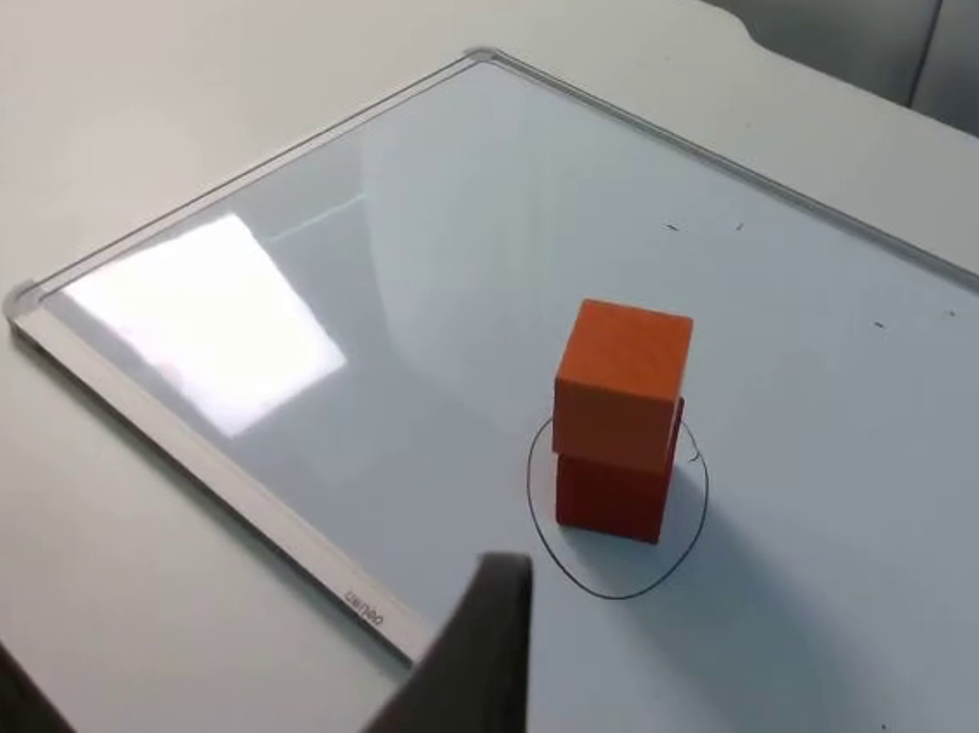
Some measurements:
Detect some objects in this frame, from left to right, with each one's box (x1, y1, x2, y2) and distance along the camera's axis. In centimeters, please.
1. orange cube: [553, 300, 693, 542], 41.6 cm
2. red cube: [556, 400, 683, 544], 46.7 cm

